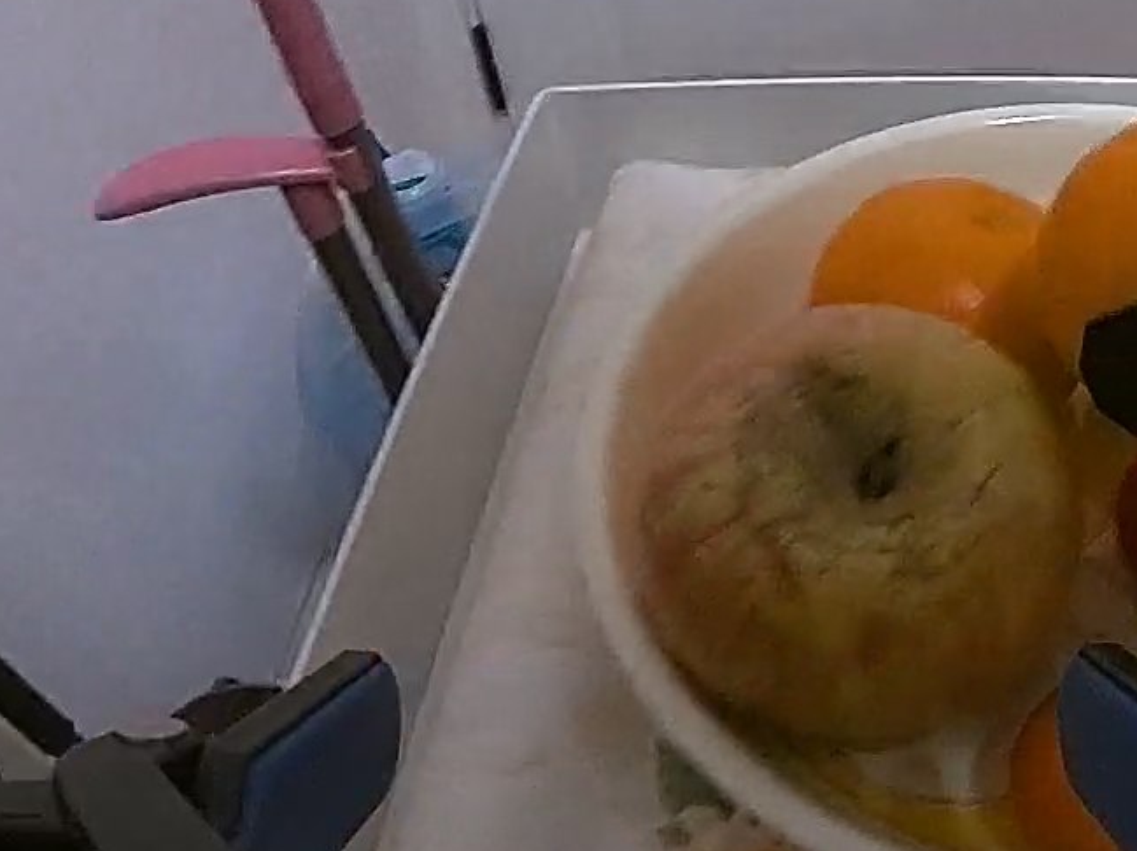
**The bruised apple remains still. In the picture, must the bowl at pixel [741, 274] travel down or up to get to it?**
down

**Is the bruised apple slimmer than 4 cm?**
No

